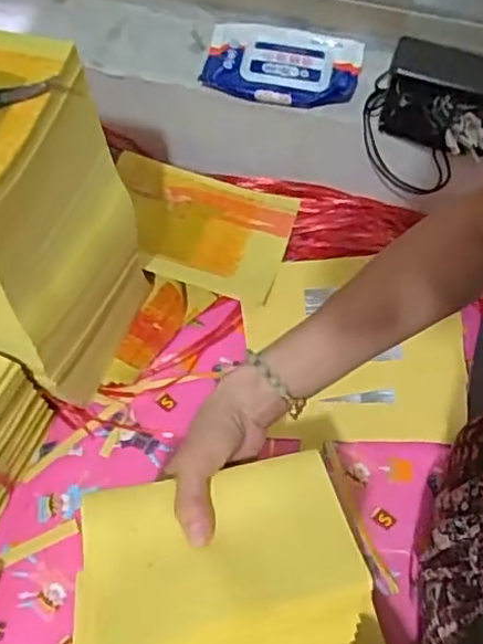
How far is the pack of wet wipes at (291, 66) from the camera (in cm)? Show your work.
Opposite edges: (206, 55), (359, 81)
Actual span ~ 17.4 cm
Span in pixels = sqrt((359 - 206)**2 + (81 - 55)**2) = 155 px
Focal length ~ 650 px
Distance from the camera = focal length * actual span / span in pixels = 650 * 17.4 / 155 = 73.0 cm
